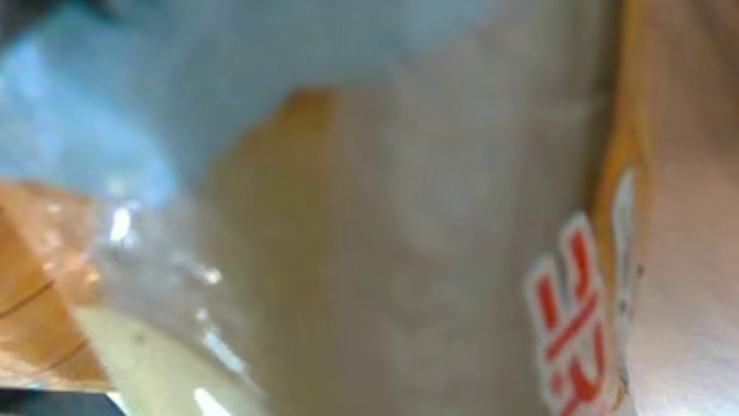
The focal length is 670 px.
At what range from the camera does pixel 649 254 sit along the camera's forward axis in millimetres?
193

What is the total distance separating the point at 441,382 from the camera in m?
0.056

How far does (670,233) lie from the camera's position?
187 mm

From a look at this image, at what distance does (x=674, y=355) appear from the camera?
195mm

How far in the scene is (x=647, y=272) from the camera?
0.194 m

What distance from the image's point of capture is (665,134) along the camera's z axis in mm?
181

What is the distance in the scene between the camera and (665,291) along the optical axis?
19.2 centimetres
